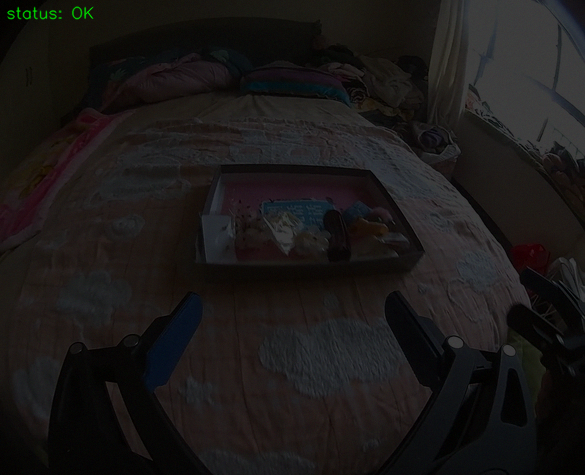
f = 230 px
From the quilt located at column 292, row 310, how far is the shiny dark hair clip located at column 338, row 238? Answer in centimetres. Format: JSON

{"value_cm": 11.5}

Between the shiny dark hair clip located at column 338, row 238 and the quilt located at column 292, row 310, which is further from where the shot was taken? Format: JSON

{"value": "shiny dark hair clip"}

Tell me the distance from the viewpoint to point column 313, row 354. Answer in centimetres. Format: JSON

{"value_cm": 21.2}

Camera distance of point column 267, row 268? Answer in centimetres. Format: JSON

{"value_cm": 24.4}

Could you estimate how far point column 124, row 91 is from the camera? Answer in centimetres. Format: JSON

{"value_cm": 74.6}

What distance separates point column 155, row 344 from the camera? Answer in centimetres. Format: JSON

{"value_cm": 6.3}

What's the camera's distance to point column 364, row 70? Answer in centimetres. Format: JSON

{"value_cm": 138.7}

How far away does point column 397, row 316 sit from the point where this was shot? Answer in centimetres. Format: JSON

{"value_cm": 9.4}

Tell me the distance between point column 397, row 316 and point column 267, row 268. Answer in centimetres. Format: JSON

{"value_cm": 16.8}

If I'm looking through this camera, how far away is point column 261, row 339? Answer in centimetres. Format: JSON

{"value_cm": 21.5}

